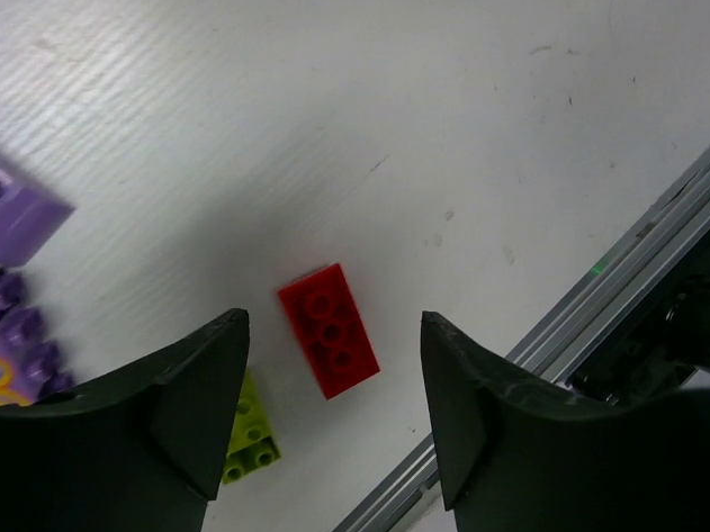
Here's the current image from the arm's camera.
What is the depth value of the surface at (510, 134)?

249 millimeters

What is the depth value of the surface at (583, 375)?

319 millimeters

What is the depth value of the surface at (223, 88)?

188 millimeters

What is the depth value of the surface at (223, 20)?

182 millimeters

